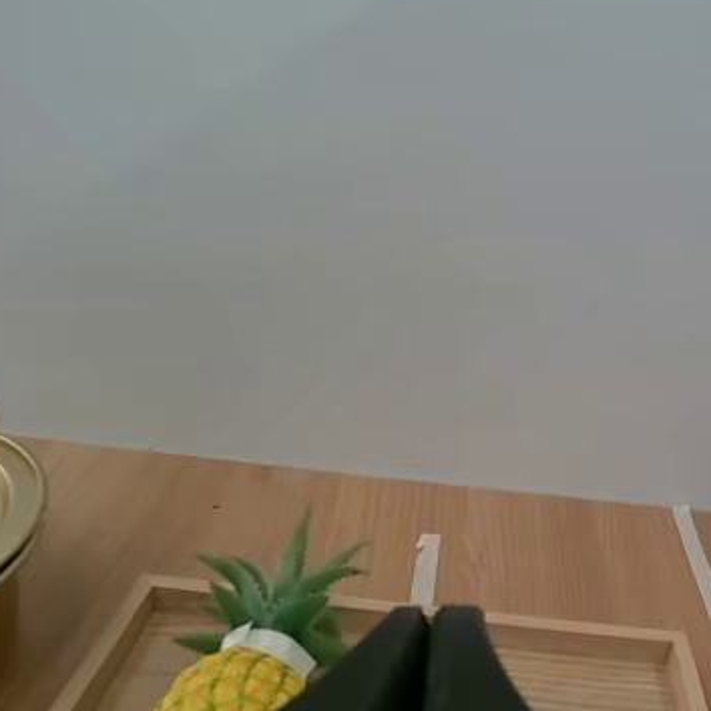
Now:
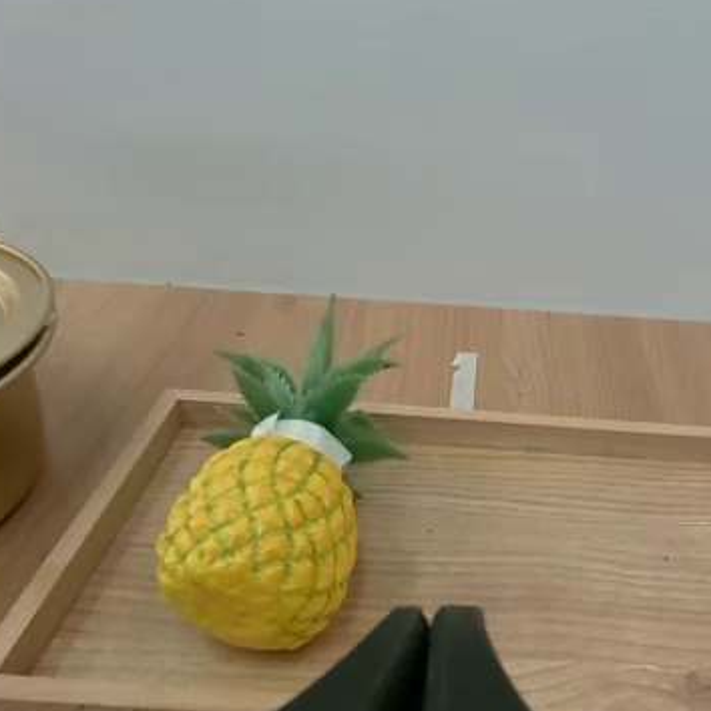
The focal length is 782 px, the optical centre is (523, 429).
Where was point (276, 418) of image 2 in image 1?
[247, 629]
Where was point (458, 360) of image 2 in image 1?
[422, 542]
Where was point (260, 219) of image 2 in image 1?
[243, 397]
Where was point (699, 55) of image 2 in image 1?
[653, 279]
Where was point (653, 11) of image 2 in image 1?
[613, 242]
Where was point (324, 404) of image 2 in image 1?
[293, 618]
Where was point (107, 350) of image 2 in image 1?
[85, 520]
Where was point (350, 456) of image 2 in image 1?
[314, 664]
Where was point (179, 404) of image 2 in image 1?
[153, 591]
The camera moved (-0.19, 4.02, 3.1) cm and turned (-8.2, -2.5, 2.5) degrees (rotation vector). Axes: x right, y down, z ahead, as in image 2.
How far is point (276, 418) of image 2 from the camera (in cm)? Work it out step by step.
Match in image 1: (247, 629)
Lens distortion: small
Without the rotation = (247, 629) rotated by (8.2, 2.5, -2.5) degrees = (298, 522)
Shift in y = 522 - 418 = 104 px
Pixels from centre = 522 - 429 = 93 px
Depth = (focal length · move down - pixels from centre · move ahead) / shift = (782 · 4.02 - 93 · 3.1) / 104 = (3143.64 - 288.3) / 104 = 2855.34 / 104 = 27.5 cm
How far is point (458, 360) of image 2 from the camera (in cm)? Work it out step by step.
Match in image 1: (422, 542)
Lens distortion: small
Without the rotation = (422, 542) rotated by (8.2, 2.5, -2.5) degrees = (460, 433)
Shift in y = 433 - 360 = 73 px
Pixels from centre = 433 - 429 = 4 px
Depth = (focal length · move down - pixels from centre · move ahead) / shift = (782 · 4.02 - 4 · 3.1) / 73 = (3143.64 - 12.4) / 73 = 3131.24 / 73 = 42.9 cm
